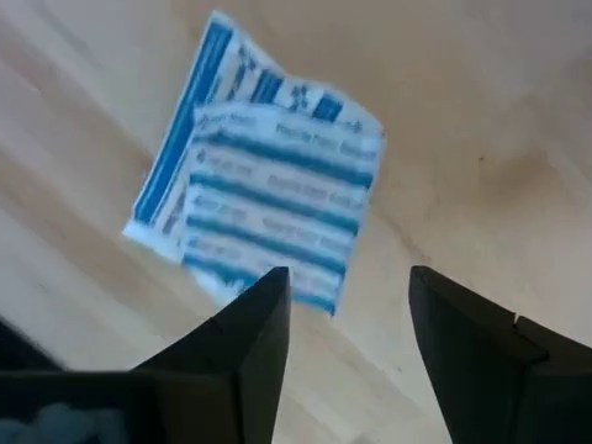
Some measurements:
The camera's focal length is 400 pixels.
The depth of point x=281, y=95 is 11.1 centimetres.
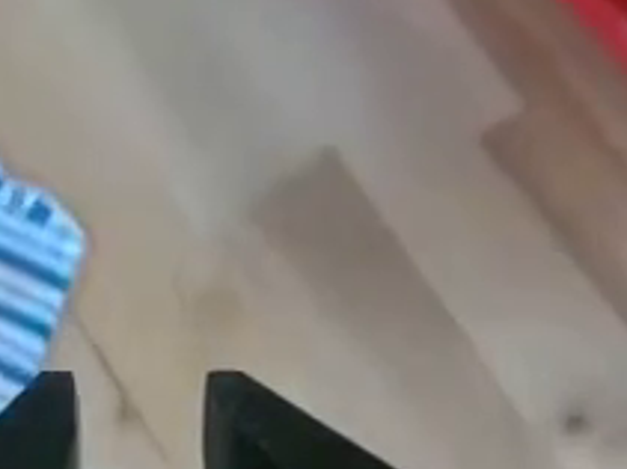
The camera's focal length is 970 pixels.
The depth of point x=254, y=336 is 27.4 centimetres.
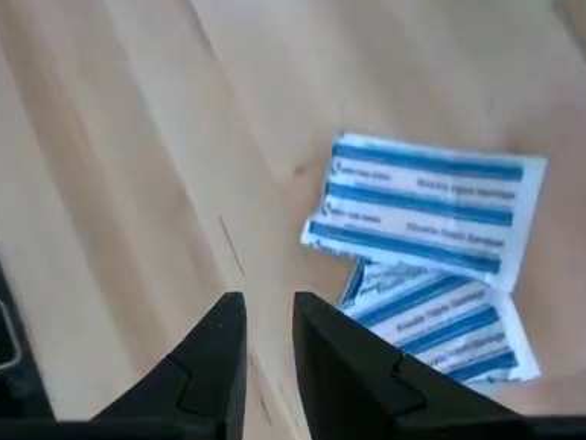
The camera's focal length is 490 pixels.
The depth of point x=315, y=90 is 23.9 centimetres.
